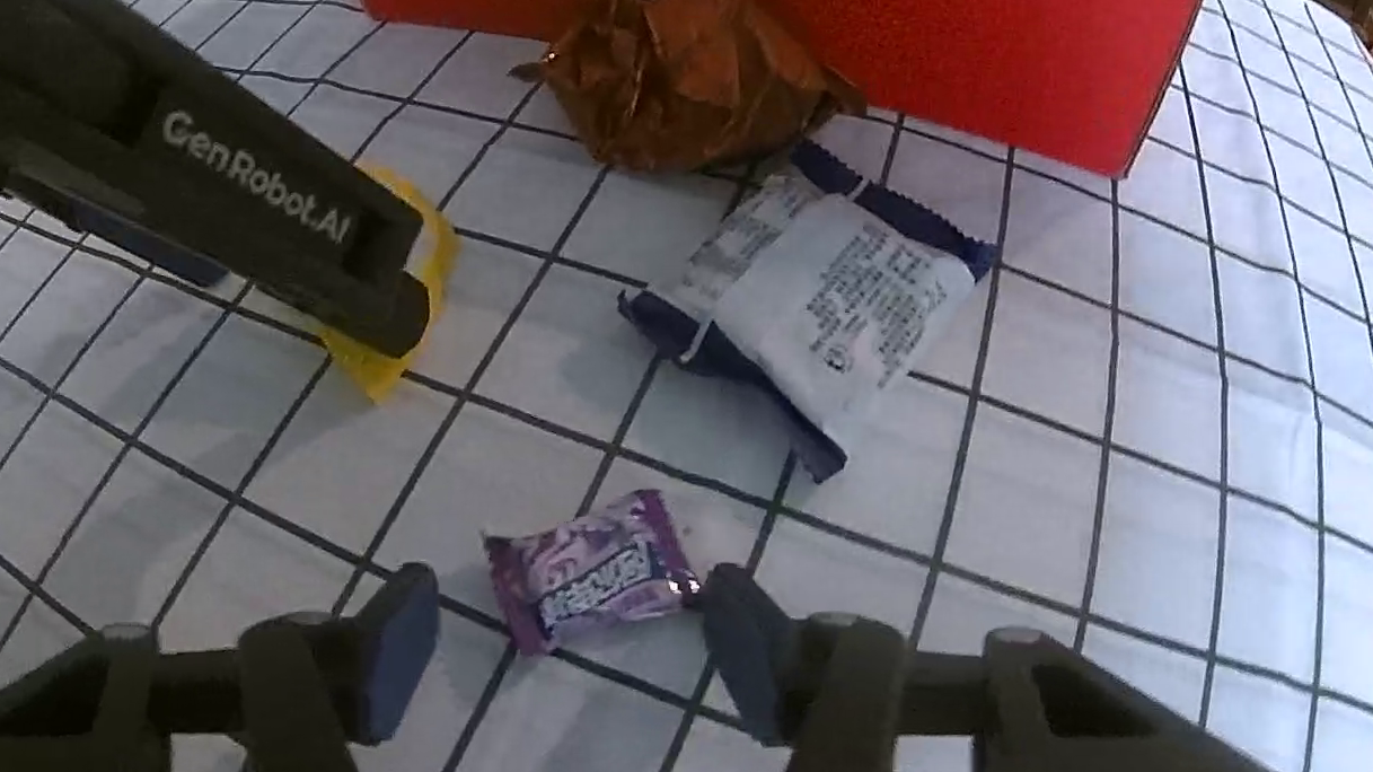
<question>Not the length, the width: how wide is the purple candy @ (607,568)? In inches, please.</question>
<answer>1</answer>
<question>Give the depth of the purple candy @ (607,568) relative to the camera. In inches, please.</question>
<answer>7</answer>
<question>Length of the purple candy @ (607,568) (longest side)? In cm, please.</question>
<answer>4</answer>
